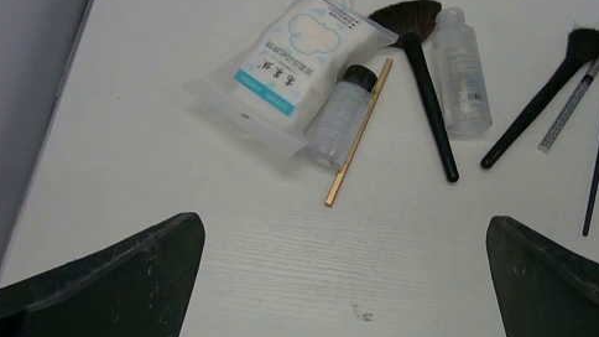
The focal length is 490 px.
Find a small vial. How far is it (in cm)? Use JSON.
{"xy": [340, 118], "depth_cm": 40.0}
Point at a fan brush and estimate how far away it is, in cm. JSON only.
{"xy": [423, 87], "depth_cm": 43.7}
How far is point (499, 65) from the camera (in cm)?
46.3
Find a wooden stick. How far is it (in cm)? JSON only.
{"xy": [358, 138], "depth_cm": 41.7}
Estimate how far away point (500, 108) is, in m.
0.448
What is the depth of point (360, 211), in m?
0.407
